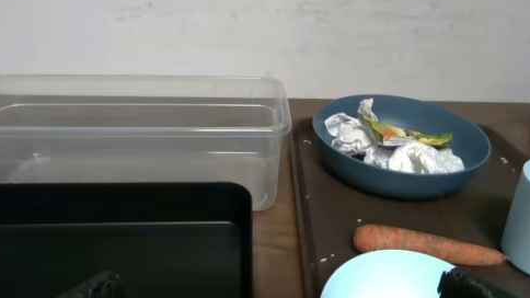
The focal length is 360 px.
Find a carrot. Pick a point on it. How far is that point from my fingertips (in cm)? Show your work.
Where the fingertips would meet: pixel (276, 289), depth ≈ 9.5 cm
Carrot: pixel (373, 237), depth ≈ 30.5 cm
Forward = object depth − fingertip depth = 30.5 − 9.5 = 21.0 cm
Right of the fingertips ≈ 8.1 cm
Down from the fingertips ≈ 3.0 cm
Straight-line distance = √(forward² + right² + down²) = √(21.0² + 8.1² + 3.0²) = 22.7 cm
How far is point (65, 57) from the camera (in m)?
0.563
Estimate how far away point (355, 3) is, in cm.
54.0
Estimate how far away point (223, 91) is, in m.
0.411
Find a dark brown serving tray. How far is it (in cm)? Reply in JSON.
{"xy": [464, 216], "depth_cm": 36.3}
